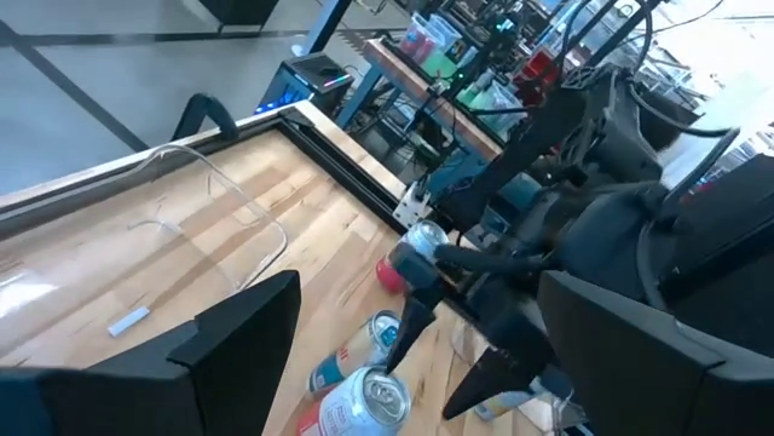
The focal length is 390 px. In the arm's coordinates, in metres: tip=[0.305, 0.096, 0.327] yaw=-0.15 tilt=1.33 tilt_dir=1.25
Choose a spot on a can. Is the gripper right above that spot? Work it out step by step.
Can: pixel (364, 407)
Going straight down, the gripper lands: below the picture
Gap right in the picture: about 0.112 m
Gap up in the picture: about 0.099 m
Picture right, in the arm's axes = (cos(yaw), sin(yaw)) = (cos(-0.15), sin(-0.15)) = (0.989, -0.149)
Picture up, in the arm's axes = (-sin(yaw), cos(yaw)) = (0.149, 0.989)
Move = gap right * picture right + gap up * picture up = 0.112 * (0.989, -0.149) + 0.099 * (0.149, 0.989) = (0.126, 0.081) m
New position = tip + move = (0.305, 0.096) + (0.126, 0.081) = (0.431, 0.177) m
Distance to move = sqrt(0.126^2 + 0.081^2) = 0.150 m
Lined up (within 0.02 m)? 0.150 >= 0.02, so no
